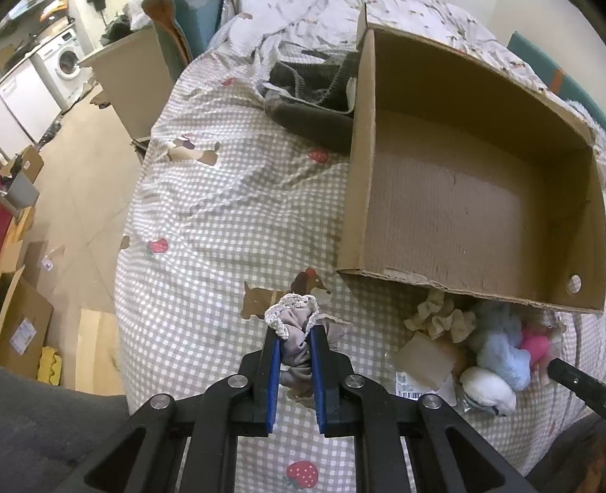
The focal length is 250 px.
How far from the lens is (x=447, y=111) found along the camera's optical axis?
0.201 metres

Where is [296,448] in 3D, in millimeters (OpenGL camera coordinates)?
(-3, -129, -126)

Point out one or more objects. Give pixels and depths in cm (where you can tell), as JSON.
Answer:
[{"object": "open cardboard box", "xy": [357, 158]}, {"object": "grey lace-trimmed scrunchie", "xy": [295, 322]}, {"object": "dark grey garment", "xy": [310, 104], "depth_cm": 23.9}, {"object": "washing machine", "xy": [64, 64]}, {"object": "beige scrunchie", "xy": [438, 317], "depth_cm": 15.7}]

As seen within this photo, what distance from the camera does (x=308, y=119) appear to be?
0.243m

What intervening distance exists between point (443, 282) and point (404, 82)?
183 millimetres

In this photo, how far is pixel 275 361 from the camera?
0.090 m

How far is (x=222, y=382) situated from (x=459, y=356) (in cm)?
18.0

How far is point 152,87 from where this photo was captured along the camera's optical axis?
54.5 centimetres

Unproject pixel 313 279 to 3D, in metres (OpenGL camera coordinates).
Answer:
(0.008, -0.026, -0.194)

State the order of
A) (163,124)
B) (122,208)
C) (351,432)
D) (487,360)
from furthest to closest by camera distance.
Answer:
(122,208) → (163,124) → (487,360) → (351,432)

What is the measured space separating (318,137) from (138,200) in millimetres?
237

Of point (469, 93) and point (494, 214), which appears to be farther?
point (494, 214)

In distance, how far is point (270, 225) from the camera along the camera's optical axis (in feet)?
0.718

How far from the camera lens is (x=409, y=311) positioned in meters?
0.191

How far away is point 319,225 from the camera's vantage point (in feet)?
0.723

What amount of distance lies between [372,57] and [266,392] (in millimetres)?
190

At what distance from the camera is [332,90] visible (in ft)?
0.803
